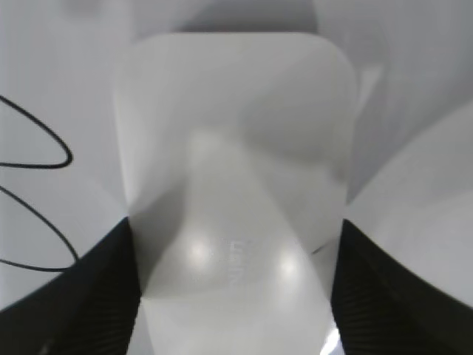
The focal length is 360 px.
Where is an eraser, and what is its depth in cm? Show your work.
Pixel: (236, 148)
Endpoints: (126, 193), (345, 193)
Size in the image = 345 - 126 = 219 px
Actual size: about 6.3 cm
Distance = focal length * actual size / size in the image = 360 * 6.3 / 219 = 10.4 cm
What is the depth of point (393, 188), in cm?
12.7
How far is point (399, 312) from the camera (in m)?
0.073
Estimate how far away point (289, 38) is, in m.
0.088
